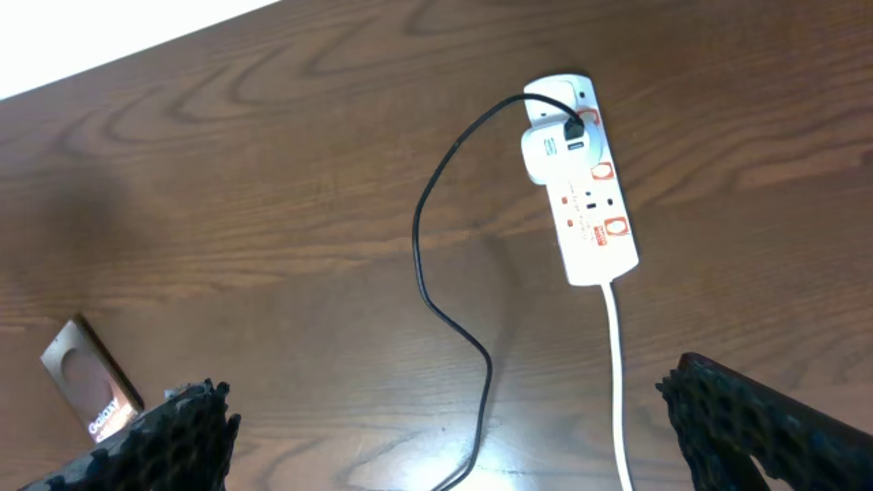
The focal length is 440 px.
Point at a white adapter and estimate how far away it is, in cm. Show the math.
Position in the image: (568, 156)
Opposite edges: (546, 78), (604, 283)
Span in pixels = sqrt((604 - 546)^2 + (283 - 78)^2) = 213 px
Physical span: about 20.5 cm
Distance = focal length * physical span / span in pixels = 440 * 20.5 / 213 = 42.3 cm
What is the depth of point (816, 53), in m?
0.406
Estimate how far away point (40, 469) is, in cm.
56.3
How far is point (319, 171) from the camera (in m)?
0.515
